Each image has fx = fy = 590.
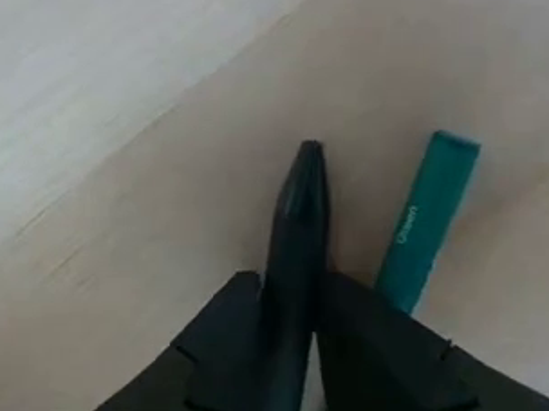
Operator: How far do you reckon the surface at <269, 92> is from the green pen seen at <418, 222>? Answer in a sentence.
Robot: It's about 1.3 inches.
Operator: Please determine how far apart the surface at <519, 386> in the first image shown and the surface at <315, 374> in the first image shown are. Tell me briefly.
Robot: roughly 1.9 inches
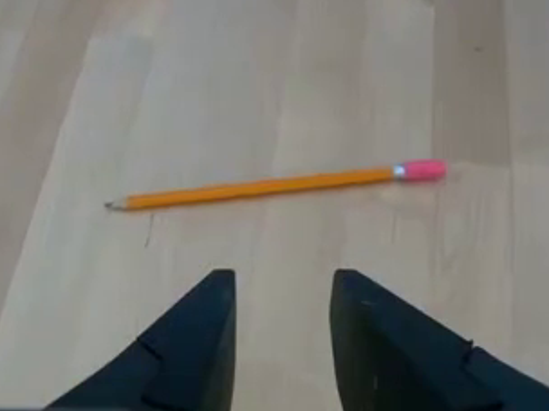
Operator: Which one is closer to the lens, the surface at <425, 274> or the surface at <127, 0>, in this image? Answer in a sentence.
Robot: The nearer one is the surface at <425, 274>.
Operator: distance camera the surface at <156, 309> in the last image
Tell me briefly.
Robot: Close to 12.8 inches.
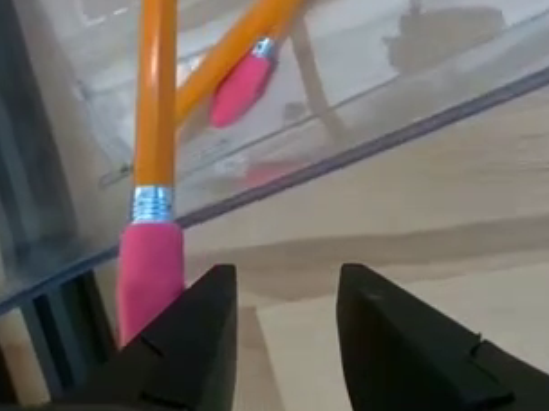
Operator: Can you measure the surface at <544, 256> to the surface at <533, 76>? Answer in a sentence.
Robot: I get 2.0 inches.
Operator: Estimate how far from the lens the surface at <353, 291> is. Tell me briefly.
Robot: Approximately 3.7 inches.
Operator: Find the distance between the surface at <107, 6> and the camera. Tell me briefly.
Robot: 7.5 inches from the camera.
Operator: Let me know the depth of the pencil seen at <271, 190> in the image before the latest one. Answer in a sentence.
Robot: It's about 13.9 inches away.
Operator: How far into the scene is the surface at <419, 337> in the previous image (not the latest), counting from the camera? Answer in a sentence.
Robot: That's 3.0 inches.
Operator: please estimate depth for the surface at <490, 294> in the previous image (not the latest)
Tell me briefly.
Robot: Close to 13.0 inches.
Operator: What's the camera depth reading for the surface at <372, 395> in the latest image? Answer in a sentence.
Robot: The surface at <372, 395> in the latest image sits about 3.4 inches away.
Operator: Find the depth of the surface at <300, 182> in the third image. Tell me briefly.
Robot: Approximately 7.4 inches.
